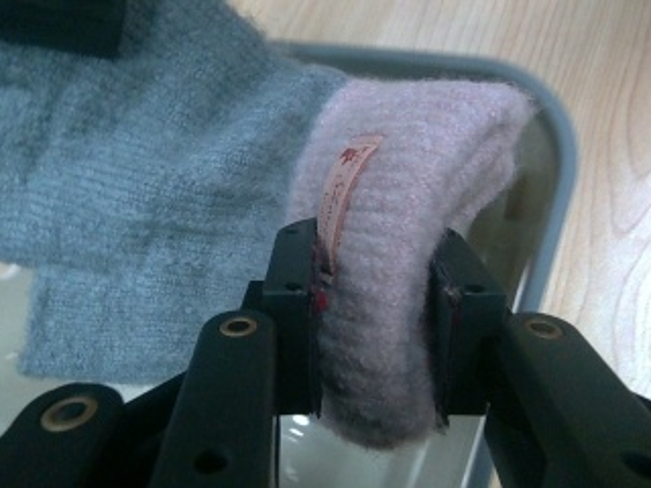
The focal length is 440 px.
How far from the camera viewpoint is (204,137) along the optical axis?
4.28 inches

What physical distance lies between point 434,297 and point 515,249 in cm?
13.8

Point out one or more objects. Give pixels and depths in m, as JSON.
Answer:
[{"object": "glove", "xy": [147, 192], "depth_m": 0.100}]

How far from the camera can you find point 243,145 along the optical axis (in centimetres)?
10.7

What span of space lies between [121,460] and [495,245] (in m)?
0.188

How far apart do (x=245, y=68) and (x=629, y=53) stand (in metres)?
0.197

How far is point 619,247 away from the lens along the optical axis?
19.0cm

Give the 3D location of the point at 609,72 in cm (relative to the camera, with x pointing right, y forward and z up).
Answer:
(13.5, 21.0, 8.2)

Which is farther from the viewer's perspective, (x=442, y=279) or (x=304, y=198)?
(x=304, y=198)

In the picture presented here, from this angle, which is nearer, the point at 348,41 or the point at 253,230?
the point at 253,230

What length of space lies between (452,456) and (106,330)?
155mm

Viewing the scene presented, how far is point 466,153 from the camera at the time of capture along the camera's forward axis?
0.091 m

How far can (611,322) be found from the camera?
7.24 inches

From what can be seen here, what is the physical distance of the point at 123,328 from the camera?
0.332 feet

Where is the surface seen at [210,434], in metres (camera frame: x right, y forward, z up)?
(-0.012, 0.047, -0.020)

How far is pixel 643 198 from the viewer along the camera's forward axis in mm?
191

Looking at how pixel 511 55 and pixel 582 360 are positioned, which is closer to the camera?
pixel 582 360

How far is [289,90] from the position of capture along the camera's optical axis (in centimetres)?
11.4
